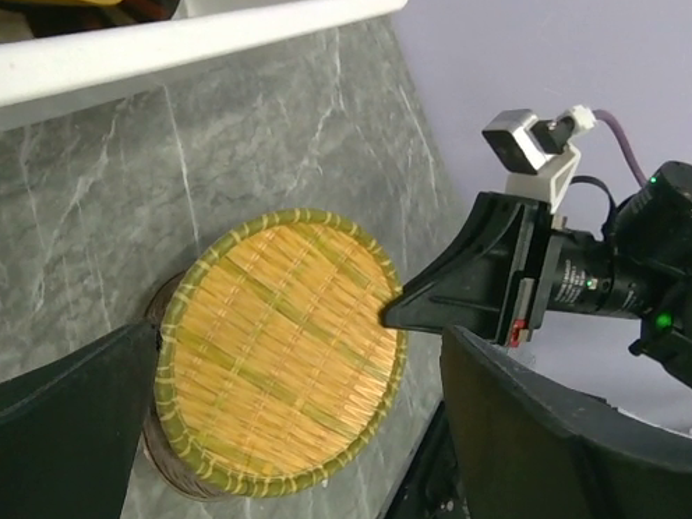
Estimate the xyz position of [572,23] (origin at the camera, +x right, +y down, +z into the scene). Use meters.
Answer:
(0.254, -0.265, 0.625)

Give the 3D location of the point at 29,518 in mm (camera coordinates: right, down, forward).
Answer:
(-50, 41, 82)

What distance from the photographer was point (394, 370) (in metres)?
0.382

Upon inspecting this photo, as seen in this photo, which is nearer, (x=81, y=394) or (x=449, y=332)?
(x=81, y=394)

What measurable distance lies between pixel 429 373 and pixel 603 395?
0.405 meters

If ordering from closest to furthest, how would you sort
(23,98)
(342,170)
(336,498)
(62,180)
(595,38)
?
(23,98) < (62,180) < (336,498) < (342,170) < (595,38)

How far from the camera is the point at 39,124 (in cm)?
29.1

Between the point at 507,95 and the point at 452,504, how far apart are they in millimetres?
481

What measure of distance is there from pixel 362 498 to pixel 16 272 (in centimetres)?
32.8

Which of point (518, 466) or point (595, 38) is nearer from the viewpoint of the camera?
point (518, 466)

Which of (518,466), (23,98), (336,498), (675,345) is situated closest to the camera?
(518,466)

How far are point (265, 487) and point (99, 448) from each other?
23.8 centimetres

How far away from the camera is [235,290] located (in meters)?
0.312

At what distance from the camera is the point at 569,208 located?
725 mm

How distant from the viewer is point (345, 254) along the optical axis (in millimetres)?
351

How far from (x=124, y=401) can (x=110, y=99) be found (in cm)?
23.5

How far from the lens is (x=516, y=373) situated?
0.350 feet

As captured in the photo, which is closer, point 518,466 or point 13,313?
point 518,466

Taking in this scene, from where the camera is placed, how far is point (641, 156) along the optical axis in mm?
660

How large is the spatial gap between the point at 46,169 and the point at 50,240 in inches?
1.56

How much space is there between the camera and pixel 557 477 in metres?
0.076

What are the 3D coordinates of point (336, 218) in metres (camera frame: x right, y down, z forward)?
(-0.006, -0.025, 0.339)

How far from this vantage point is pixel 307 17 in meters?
0.218
